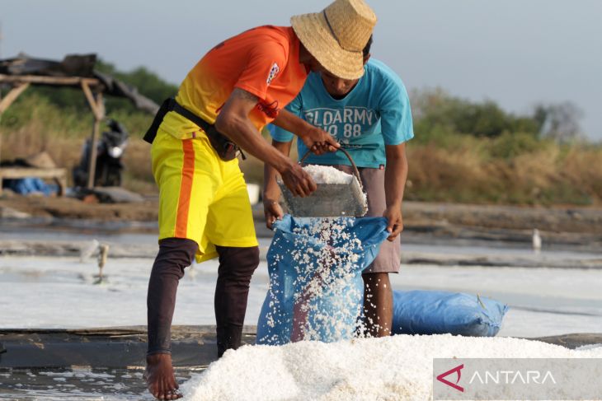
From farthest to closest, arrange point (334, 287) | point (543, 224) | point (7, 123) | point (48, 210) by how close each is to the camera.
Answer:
point (7, 123) > point (543, 224) > point (48, 210) > point (334, 287)

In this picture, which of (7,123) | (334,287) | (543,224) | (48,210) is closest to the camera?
(334,287)

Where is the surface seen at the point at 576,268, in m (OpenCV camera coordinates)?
(2.70, 0.66, 18.82)

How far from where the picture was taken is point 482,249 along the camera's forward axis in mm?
24985

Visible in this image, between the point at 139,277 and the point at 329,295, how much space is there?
6041 millimetres

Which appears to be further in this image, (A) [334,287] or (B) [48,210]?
(B) [48,210]

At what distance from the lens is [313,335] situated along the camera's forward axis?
8.66 metres

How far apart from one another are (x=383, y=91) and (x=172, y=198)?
5.75 feet

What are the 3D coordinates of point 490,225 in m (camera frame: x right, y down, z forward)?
(3.57, 0.47, 36.23)

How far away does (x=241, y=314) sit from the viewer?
27.2ft

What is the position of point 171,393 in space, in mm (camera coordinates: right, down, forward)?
(-478, 715, 7105)

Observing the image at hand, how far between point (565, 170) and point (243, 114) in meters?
49.7

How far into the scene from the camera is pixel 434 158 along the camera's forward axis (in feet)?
173

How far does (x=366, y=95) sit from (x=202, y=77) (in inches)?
56.5

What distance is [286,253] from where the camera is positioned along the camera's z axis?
29.4 feet

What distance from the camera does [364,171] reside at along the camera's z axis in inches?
370

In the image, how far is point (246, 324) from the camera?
1094 cm

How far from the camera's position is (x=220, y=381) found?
22.6 ft

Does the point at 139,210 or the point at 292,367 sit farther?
the point at 139,210

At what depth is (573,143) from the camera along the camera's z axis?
6720 cm

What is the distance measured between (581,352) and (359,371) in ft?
3.97

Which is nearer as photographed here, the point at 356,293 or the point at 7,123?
the point at 356,293

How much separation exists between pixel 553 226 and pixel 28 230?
14.9 m
